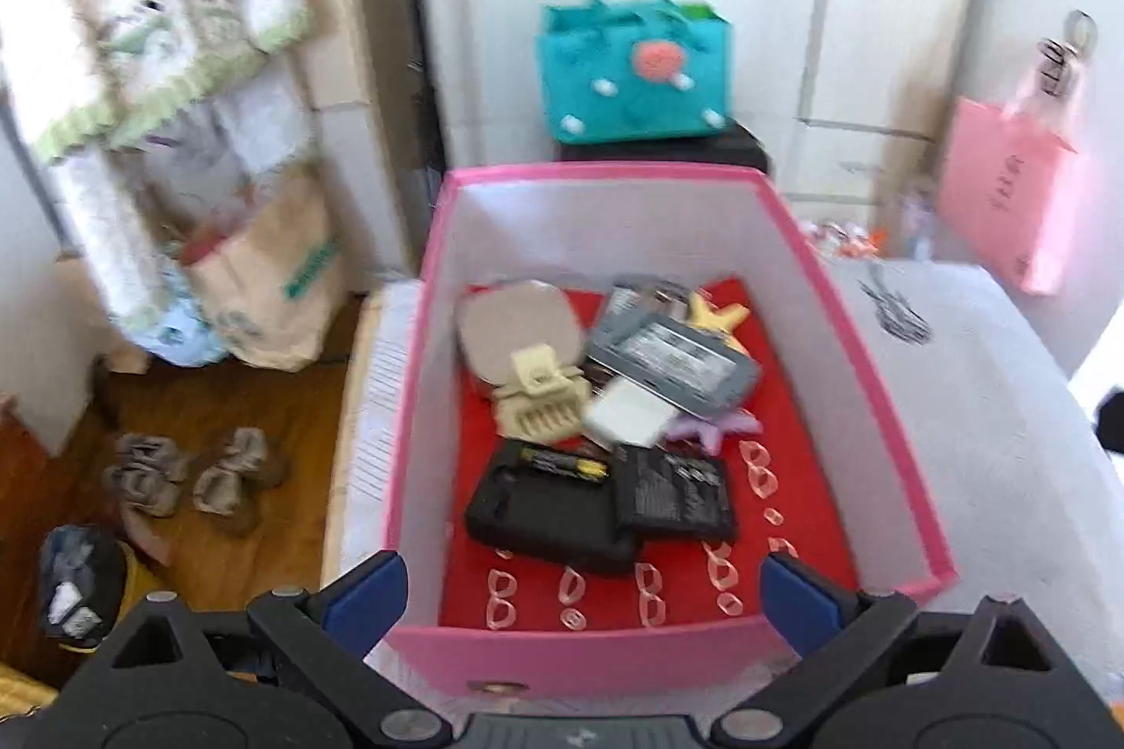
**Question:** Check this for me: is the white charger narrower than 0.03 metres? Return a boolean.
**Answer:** False

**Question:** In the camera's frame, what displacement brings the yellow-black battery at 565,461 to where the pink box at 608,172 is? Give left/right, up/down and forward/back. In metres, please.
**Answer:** right: 0.026, up: 0.181 and forward: 0.046

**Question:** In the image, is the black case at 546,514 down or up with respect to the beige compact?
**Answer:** down

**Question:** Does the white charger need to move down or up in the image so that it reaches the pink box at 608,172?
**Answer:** up

